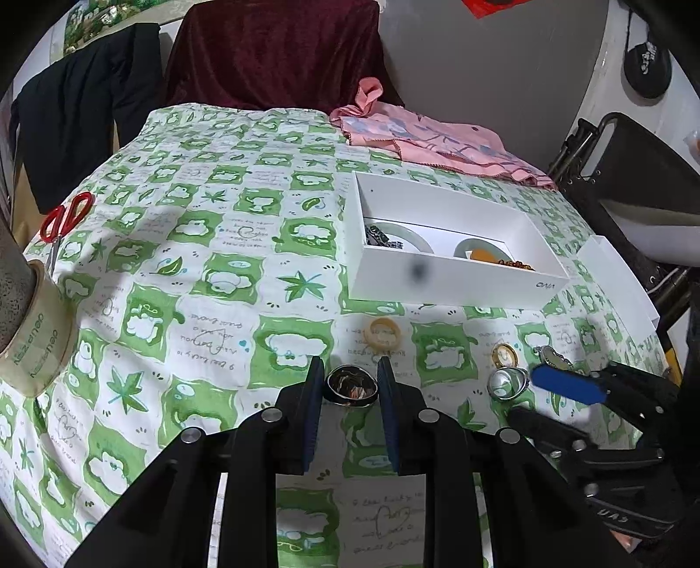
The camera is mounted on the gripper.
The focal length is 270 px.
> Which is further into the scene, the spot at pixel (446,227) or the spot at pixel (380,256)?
The spot at pixel (446,227)
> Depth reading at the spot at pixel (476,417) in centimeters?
13.5 centimetres
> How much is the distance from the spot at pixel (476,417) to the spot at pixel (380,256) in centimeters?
11.0 centimetres
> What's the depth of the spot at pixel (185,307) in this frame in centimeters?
14.0 centimetres
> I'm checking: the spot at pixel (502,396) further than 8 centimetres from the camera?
Yes
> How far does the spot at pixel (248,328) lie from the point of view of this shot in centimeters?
14.4 centimetres
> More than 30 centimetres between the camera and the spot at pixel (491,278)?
No
